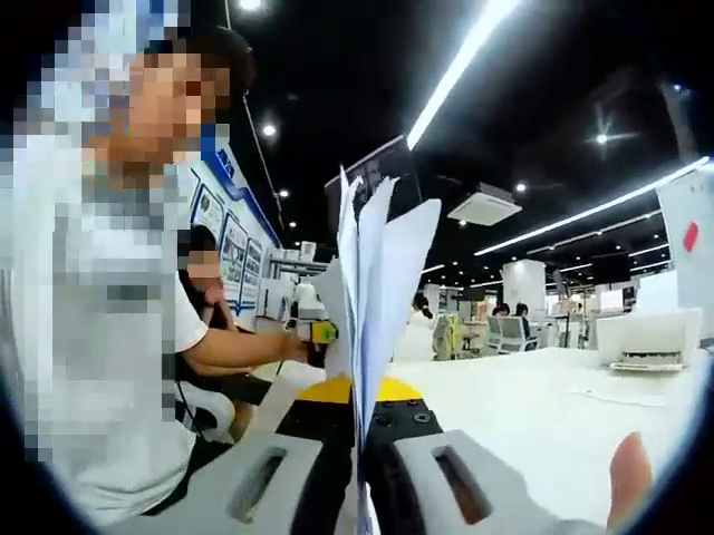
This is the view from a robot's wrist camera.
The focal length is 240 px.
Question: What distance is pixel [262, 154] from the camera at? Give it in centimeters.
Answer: 275.1 cm from the camera.

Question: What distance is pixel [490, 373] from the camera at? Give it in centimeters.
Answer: 51.8 cm from the camera.

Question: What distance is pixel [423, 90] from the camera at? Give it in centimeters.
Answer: 167.4 cm from the camera.

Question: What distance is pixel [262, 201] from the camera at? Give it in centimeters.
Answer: 373.7 cm from the camera.

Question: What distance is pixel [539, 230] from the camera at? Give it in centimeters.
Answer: 357.3 cm from the camera.

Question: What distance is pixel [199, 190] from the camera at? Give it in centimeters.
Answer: 172.5 cm from the camera.

